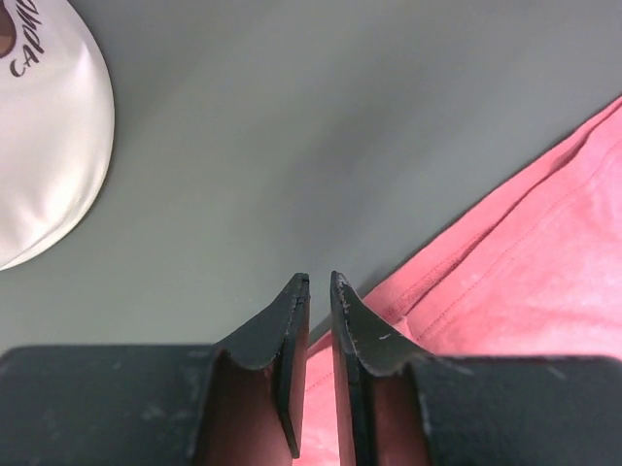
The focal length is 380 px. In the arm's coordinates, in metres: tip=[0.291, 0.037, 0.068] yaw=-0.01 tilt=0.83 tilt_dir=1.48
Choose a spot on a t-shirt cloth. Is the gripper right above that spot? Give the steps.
T-shirt cloth: at (521, 279)
Spot straight below the gripper: (311, 264)
Error right in the picture ≈ 0.114 m
Error up in the picture ≈ -0.009 m
Picture right, in the arm's axes = (cos(yaw), sin(yaw)) = (cos(-0.01), sin(-0.01)) = (1.000, -0.010)
Picture up, in the arm's axes = (-sin(yaw), cos(yaw)) = (0.010, 1.000)
Move = error right * picture right + error up * picture up = 0.114 * (1.000, -0.010) + (-0.009) * (0.010, 1.000) = (0.114, -0.010) m
Goal = tip + move = (0.291, 0.037) + (0.114, -0.010) = (0.405, 0.027) m
Length of the move = sqrt(0.114^2 + (-0.010)^2) = 0.114 m
Lined up (within 0.02 m)? 0.114 >= 0.02, so no
